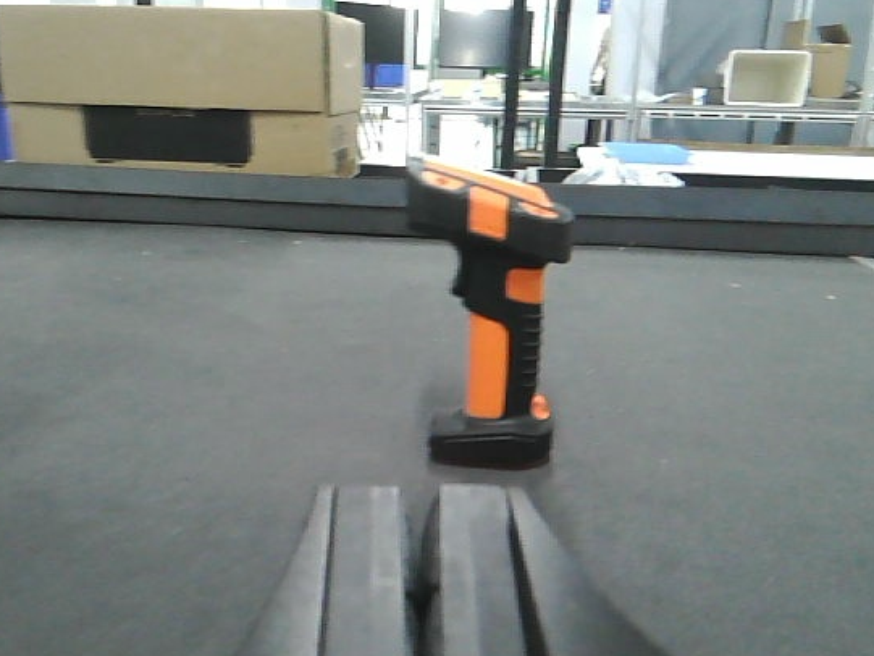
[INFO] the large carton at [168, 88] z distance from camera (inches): 44.5
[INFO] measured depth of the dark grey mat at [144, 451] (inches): 20.2
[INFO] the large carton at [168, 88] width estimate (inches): 8.6
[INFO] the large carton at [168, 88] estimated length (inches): 20.5
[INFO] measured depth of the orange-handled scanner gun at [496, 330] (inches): 18.7
